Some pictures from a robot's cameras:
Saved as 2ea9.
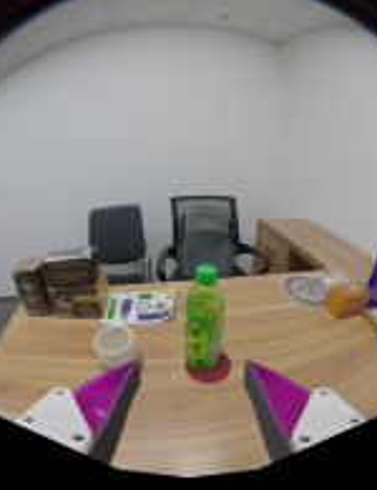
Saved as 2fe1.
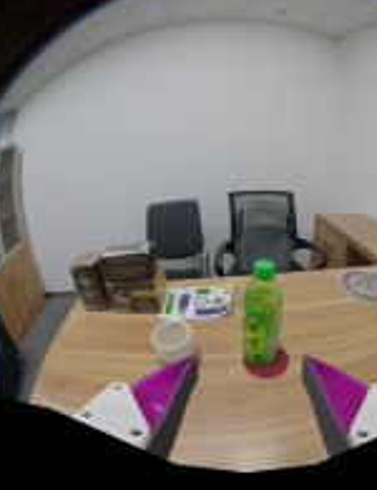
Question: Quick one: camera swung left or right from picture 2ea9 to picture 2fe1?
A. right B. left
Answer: B

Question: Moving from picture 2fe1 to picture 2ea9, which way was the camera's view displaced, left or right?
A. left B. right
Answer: B

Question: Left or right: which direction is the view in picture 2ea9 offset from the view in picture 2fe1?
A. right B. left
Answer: A

